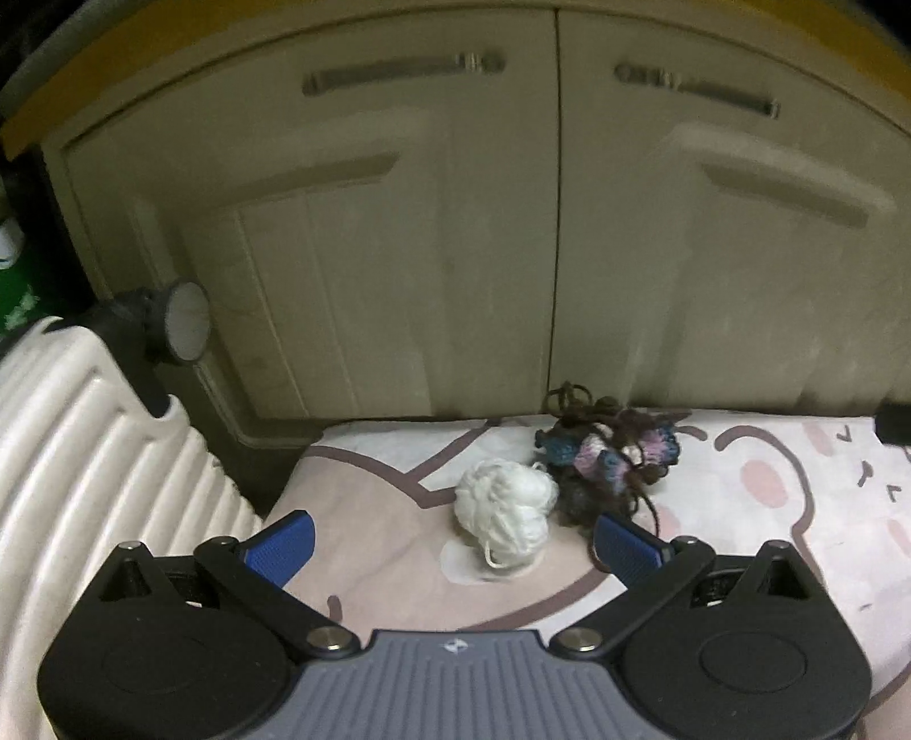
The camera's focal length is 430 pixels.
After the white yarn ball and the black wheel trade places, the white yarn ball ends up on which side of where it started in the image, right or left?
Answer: left
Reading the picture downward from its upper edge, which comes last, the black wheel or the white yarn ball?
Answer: the white yarn ball
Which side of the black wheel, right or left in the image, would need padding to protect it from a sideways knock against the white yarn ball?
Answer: right
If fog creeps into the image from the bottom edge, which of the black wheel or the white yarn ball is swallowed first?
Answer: the white yarn ball
